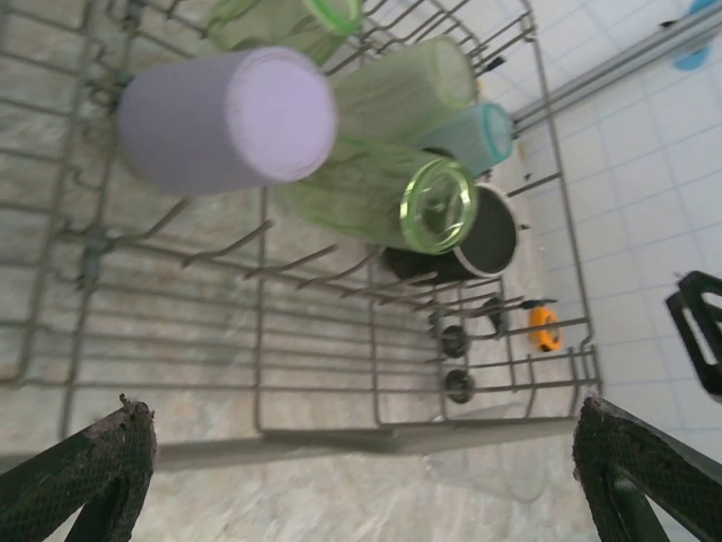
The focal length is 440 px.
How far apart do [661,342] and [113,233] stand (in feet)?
2.433

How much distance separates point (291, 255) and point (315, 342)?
7.8 centimetres

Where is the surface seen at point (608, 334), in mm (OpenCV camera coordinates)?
(410, 101, 723)

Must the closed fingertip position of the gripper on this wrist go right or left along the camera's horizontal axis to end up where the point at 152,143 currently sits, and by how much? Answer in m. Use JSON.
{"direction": "left", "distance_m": 0.116}

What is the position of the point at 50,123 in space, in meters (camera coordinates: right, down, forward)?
(-0.199, -0.096, 0.281)

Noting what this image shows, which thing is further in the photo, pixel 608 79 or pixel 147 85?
pixel 608 79

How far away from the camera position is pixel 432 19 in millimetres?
582

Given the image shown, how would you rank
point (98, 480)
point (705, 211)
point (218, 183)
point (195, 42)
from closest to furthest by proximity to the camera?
point (98, 480) → point (218, 183) → point (195, 42) → point (705, 211)

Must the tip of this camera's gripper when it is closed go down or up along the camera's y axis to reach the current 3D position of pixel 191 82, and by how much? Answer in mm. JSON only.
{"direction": "up", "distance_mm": 125}

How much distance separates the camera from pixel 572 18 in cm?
64.4

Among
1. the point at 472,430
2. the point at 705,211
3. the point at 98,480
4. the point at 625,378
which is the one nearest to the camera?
the point at 98,480

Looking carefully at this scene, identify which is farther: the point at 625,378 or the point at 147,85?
the point at 625,378

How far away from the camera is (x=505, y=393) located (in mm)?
555

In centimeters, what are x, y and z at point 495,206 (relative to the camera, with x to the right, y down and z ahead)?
(11.5, -5.6, 37.1)

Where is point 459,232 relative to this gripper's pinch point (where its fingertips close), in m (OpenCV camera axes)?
(0.065, -0.060, 0.198)

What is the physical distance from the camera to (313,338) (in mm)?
377

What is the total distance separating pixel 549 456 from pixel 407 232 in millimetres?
471

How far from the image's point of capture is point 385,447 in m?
0.139

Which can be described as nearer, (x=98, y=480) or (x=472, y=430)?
(x=98, y=480)

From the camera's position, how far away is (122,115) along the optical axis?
26.3cm

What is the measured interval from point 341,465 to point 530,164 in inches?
28.01

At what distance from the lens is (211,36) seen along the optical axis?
13.54 inches

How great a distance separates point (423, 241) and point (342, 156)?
95 mm

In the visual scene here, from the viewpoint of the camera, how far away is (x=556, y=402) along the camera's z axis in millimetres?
637

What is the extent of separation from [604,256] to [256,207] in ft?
2.039

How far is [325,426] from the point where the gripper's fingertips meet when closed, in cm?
28.2

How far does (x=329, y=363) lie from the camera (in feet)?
1.255
